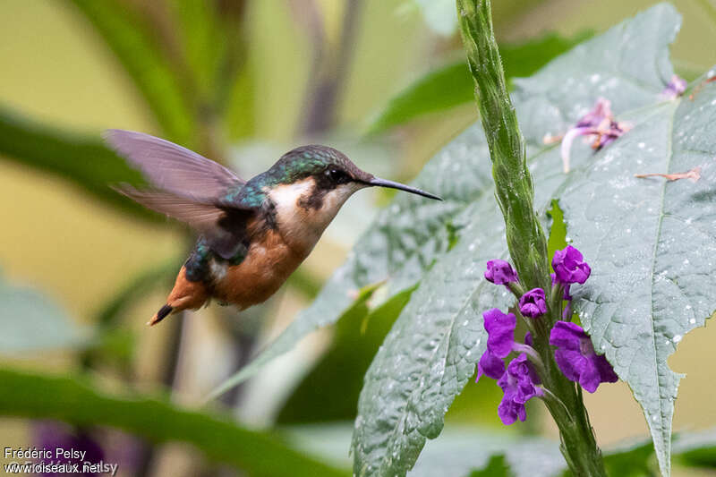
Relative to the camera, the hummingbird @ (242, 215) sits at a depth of thirty centimetres.
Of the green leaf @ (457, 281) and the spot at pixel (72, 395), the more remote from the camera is the spot at pixel (72, 395).
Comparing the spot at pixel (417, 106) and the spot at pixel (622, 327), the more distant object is the spot at pixel (417, 106).
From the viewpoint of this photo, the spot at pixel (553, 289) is twenty-one centimetres away.
